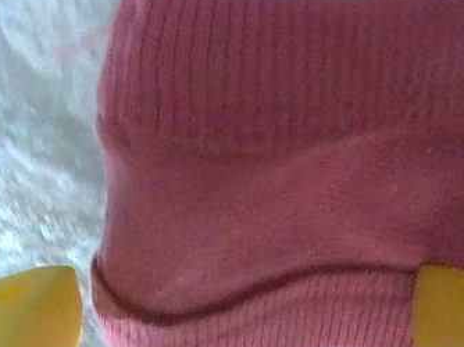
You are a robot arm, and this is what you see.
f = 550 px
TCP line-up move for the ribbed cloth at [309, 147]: Right by 1 centimeter; up by 3 centimeters
